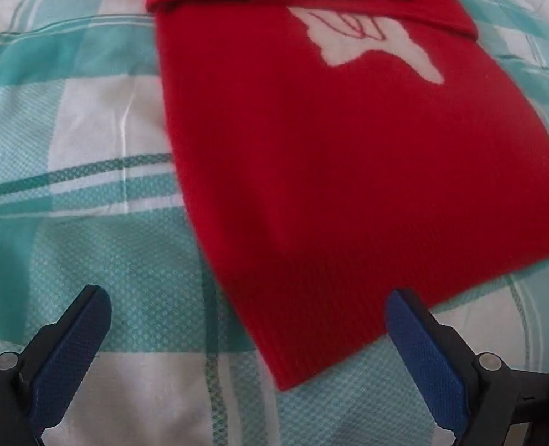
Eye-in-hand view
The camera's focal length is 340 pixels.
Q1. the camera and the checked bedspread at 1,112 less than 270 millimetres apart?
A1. yes

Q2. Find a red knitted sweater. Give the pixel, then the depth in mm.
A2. 339,134, 187 millimetres

